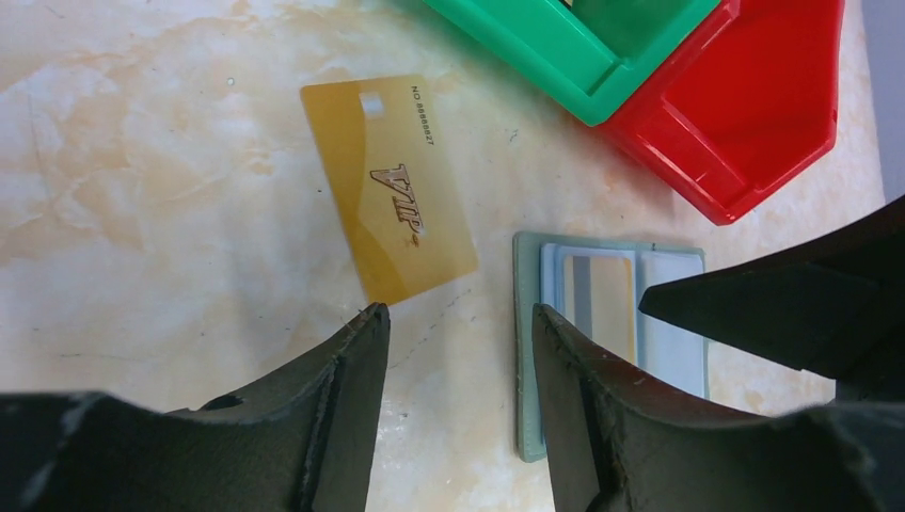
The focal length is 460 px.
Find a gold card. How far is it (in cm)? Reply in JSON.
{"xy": [371, 117], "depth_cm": 17.8}
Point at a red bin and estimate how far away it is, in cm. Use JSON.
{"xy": [724, 123], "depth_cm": 27.9}
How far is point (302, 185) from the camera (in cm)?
16.1
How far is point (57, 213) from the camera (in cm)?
12.4
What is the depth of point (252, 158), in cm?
15.3
